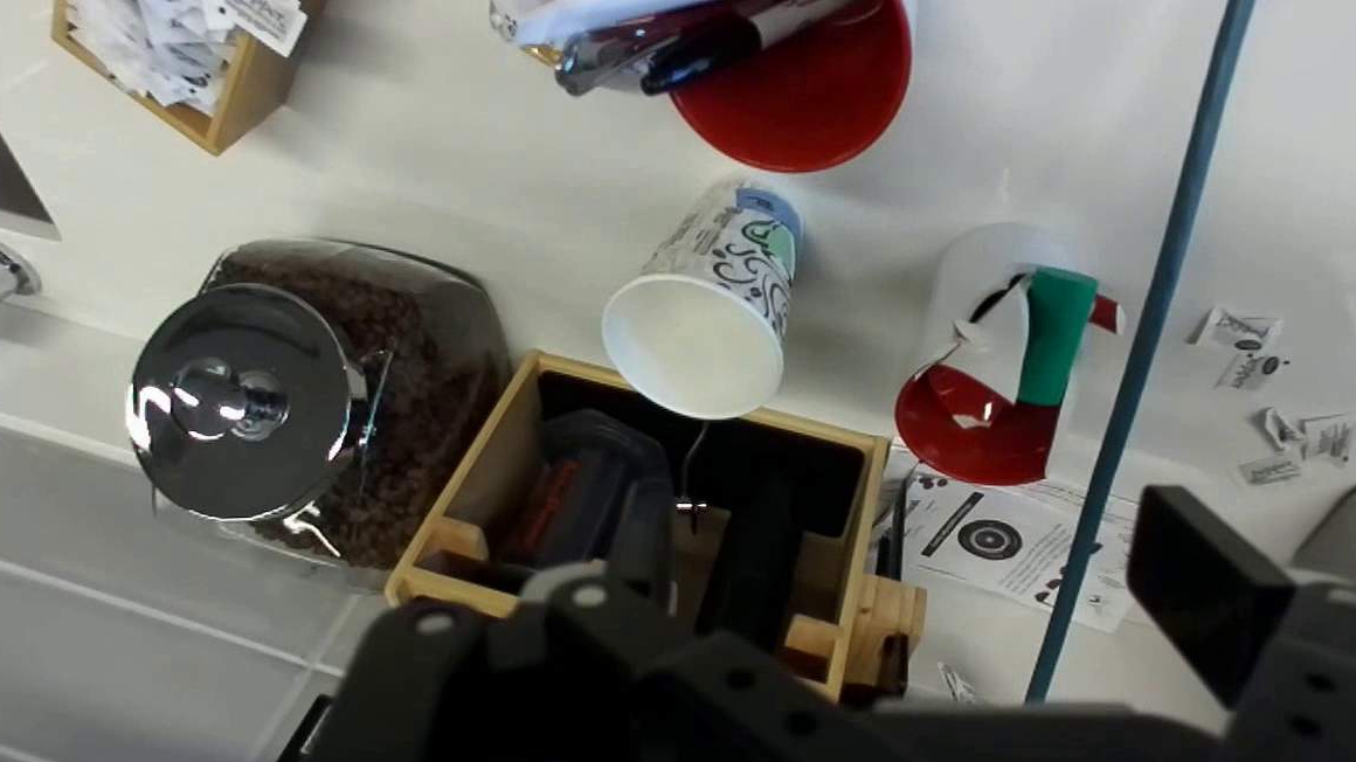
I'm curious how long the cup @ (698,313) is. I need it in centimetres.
approx. 12.4 cm
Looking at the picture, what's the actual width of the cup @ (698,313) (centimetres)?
approx. 7.7 cm
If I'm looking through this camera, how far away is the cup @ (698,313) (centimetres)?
approx. 39.5 cm
